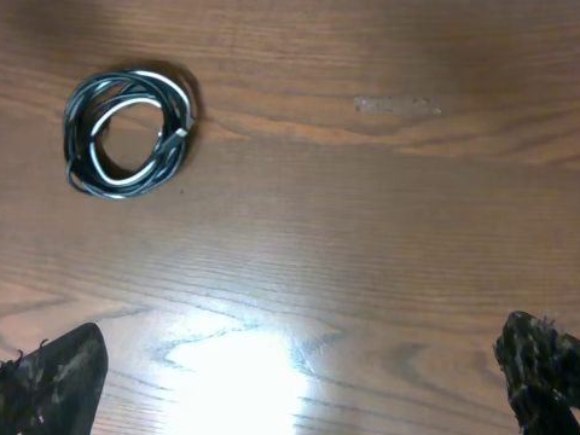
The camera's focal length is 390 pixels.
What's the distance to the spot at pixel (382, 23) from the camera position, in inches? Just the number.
14.9
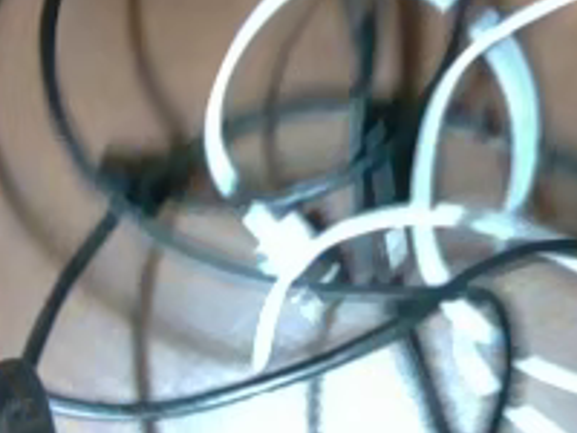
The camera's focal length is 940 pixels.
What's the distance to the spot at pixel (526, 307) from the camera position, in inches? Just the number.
9.6
